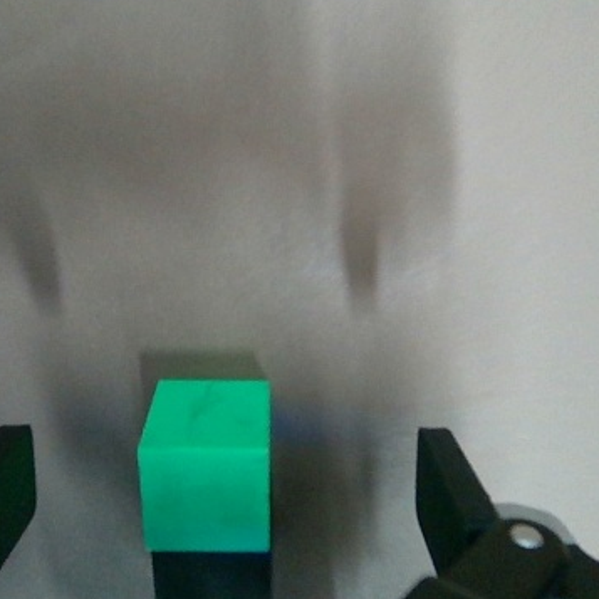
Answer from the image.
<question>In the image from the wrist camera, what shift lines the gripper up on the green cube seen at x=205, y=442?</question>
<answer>Left 0.004 metres; up 0.015 metres.</answer>
